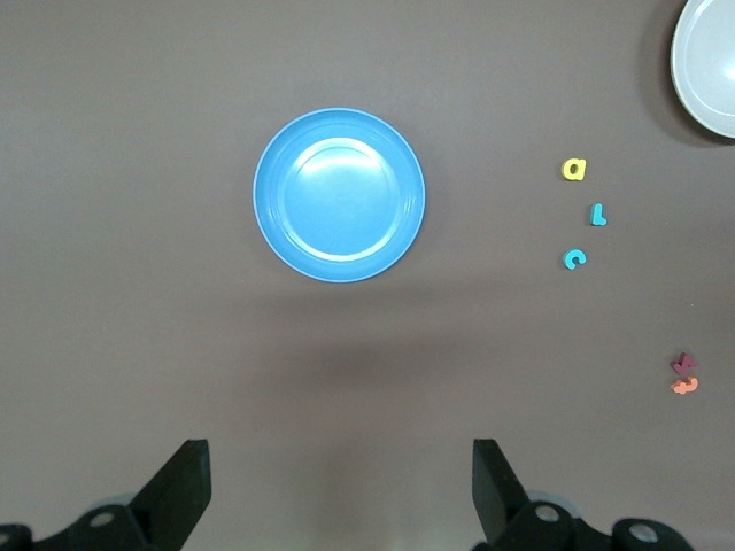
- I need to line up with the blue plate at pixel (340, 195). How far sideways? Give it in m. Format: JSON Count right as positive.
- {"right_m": -0.026}
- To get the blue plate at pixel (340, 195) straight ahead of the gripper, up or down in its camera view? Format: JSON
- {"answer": "up"}
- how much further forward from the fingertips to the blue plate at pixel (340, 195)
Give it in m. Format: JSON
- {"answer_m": 0.374}
